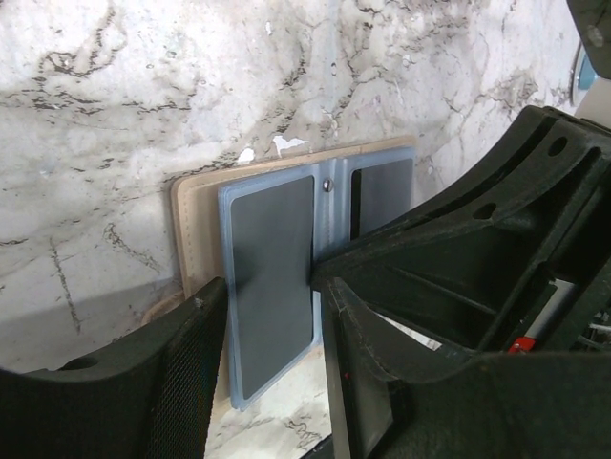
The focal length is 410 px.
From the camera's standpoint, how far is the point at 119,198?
0.13 m

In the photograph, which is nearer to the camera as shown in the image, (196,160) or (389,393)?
(389,393)

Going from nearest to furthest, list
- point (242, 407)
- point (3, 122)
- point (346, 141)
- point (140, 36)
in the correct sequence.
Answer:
point (3, 122), point (140, 36), point (242, 407), point (346, 141)

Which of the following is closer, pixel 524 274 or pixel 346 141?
pixel 524 274

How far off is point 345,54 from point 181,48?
84 mm

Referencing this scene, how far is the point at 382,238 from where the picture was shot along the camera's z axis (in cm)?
18.3

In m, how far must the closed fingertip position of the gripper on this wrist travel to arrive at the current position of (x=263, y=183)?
0.04

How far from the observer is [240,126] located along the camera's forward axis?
0.16 metres

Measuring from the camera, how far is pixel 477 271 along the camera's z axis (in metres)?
0.17

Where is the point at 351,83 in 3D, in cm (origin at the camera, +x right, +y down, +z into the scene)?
(2.2, -6.9, 19.8)

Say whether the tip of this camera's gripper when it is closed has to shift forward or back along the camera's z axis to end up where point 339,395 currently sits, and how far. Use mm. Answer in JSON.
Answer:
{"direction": "back", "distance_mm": 46}

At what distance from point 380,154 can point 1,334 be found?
0.570 feet

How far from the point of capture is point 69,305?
0.12 meters

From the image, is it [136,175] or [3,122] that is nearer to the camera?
[3,122]

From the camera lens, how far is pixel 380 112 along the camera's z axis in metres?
0.22

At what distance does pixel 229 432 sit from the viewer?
0.612 ft

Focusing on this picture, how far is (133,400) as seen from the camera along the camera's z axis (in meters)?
0.06

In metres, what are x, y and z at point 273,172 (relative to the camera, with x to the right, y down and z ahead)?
(-0.013, -0.023, 0.167)

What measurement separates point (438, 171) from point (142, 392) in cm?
25.4

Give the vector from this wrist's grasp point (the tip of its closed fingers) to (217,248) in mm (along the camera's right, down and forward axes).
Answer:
(-23, -13, 10)

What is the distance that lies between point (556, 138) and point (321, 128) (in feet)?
0.30

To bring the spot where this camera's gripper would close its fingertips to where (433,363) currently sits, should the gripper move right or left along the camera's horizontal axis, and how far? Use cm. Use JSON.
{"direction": "right", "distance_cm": 3.4}

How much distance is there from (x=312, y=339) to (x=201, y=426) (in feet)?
0.35

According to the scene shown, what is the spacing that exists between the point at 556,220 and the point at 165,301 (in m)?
0.14

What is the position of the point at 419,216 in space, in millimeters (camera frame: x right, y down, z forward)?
(50, -6, 182)

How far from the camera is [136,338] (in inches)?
3.44

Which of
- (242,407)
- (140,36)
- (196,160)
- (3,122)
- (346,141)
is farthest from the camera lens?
(346,141)
